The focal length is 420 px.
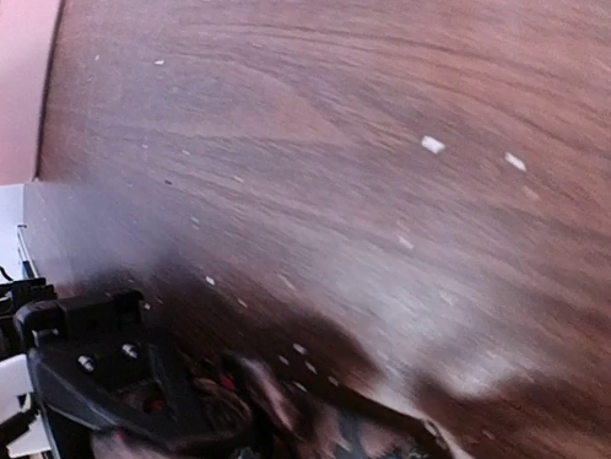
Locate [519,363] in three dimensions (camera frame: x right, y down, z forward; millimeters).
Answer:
(49, 31, 84)

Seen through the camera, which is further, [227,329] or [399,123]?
[227,329]

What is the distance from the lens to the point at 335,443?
116 mm

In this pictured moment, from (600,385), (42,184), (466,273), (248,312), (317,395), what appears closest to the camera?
(600,385)

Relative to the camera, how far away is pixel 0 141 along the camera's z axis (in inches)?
15.50

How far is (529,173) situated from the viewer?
0.081m

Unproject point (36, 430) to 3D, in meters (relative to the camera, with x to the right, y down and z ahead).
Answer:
(-0.132, 0.095, 0.156)

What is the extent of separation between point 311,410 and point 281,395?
0.046ft

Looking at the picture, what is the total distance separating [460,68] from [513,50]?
14mm

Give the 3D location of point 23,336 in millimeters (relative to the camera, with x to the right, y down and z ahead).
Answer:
(-127, 47, 153)

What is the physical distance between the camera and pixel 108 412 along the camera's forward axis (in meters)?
0.125

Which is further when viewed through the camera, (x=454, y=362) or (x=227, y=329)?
(x=227, y=329)

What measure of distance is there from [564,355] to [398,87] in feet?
0.254

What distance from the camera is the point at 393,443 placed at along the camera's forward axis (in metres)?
0.104

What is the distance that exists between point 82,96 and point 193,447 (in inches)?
11.63

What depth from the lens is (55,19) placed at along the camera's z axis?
387mm

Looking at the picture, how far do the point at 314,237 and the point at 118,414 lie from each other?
0.092 meters

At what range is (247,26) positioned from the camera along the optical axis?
145 mm

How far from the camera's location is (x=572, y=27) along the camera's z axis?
0.070 meters

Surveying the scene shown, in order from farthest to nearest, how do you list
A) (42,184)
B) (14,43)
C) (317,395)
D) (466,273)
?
(42,184) → (14,43) → (317,395) → (466,273)

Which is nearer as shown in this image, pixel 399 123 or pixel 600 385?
pixel 600 385

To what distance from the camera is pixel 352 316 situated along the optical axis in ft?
0.388

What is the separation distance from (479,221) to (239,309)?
98 millimetres
